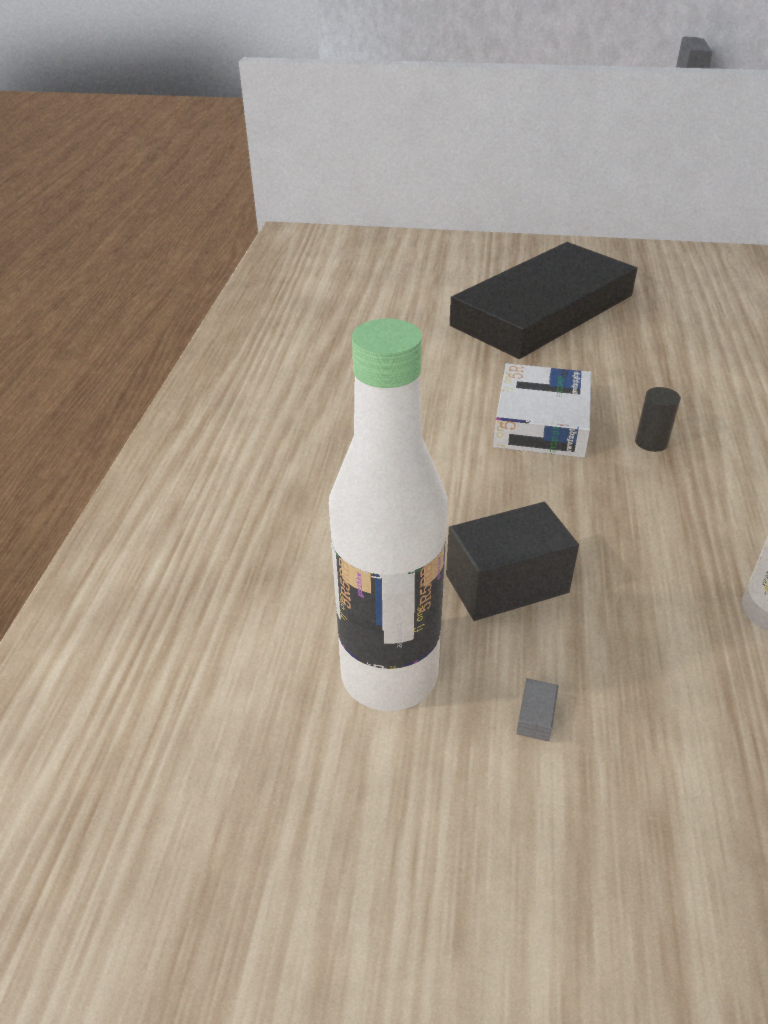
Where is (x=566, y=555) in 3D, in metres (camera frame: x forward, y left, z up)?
(0.521, -0.116, -0.028)

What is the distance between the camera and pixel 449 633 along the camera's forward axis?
20.67 inches

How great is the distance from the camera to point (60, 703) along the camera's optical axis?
48.8 cm

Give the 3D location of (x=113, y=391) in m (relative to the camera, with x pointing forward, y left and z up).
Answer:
(2.372, 0.785, 0.350)

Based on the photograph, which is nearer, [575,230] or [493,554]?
[493,554]

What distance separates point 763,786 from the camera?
0.443 m

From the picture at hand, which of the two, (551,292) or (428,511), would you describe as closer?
(428,511)

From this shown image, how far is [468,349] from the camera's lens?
31.12 inches

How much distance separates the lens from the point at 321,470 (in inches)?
25.67

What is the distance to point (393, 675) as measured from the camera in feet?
1.506

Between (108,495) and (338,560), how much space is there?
287mm

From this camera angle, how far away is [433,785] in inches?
17.52

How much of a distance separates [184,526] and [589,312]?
467mm

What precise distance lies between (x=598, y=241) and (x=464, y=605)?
0.615 m

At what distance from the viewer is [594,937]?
385 mm

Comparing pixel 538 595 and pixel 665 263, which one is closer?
pixel 538 595

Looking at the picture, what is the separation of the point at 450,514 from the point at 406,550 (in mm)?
219

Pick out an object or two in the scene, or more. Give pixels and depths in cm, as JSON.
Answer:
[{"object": "bottle", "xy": [388, 528], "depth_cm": 38.8}]
